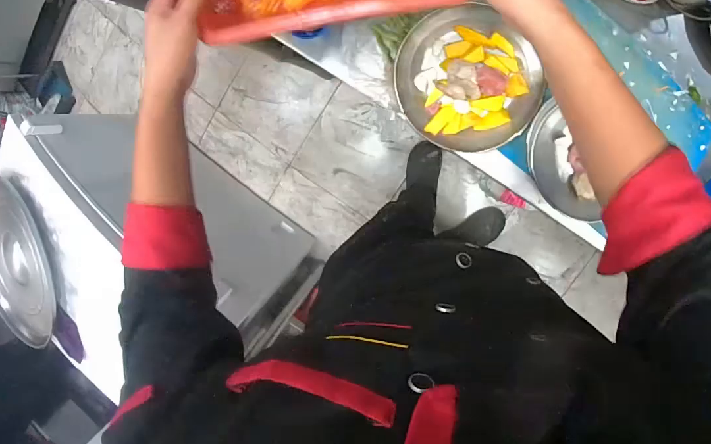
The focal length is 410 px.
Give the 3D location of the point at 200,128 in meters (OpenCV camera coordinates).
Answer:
(-0.665, -0.364, 1.596)

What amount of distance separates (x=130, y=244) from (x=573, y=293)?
63.19 inches

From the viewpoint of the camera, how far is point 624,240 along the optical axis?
0.964ft

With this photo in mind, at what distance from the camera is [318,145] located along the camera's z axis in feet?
4.97

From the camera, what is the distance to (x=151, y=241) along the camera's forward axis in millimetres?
361

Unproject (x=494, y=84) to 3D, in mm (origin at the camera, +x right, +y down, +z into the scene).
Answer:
(196, -197, 534)

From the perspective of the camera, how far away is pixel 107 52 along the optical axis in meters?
1.62

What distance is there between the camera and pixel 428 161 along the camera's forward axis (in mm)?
1393

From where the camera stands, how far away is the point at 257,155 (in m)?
1.60

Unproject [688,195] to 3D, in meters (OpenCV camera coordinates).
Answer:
(0.271, -0.014, 0.251)

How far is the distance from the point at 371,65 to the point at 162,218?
0.41 meters

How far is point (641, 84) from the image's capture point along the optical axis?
51.9 centimetres

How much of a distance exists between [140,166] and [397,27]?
437 mm

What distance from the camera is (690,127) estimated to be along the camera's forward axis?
51.0 centimetres

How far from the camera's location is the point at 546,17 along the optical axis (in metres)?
0.27
